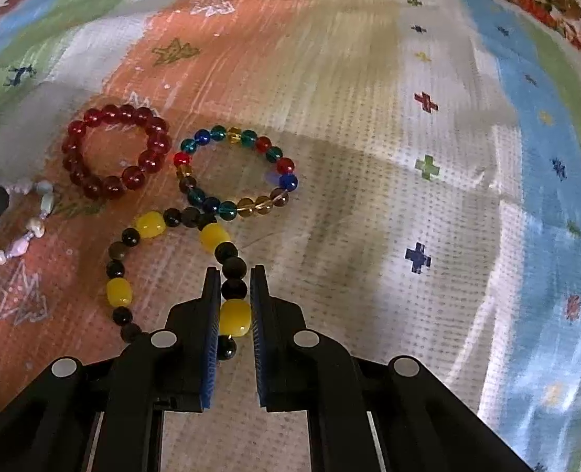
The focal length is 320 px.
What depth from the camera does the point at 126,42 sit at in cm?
20.3

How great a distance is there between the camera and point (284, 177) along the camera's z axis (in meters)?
0.16

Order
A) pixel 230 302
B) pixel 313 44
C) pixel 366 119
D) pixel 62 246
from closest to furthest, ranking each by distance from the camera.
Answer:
pixel 230 302
pixel 62 246
pixel 366 119
pixel 313 44

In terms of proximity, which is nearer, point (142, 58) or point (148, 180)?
point (148, 180)

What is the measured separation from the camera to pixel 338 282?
151 millimetres

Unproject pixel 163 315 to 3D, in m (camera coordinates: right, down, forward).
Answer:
(-0.057, 0.037, 0.136)

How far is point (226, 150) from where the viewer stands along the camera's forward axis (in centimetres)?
17.3

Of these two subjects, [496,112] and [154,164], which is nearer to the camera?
[154,164]

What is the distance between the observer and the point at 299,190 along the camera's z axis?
167 millimetres

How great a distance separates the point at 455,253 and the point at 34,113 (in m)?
0.29

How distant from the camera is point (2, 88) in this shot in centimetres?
17.3

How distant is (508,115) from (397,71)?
102 mm

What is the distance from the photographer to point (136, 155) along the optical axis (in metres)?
0.17

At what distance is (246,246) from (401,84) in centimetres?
15.9

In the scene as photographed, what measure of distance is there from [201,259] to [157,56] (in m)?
0.17

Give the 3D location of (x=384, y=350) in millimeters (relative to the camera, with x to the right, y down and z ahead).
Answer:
(45, 53, 140)

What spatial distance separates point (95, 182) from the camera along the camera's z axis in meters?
0.15
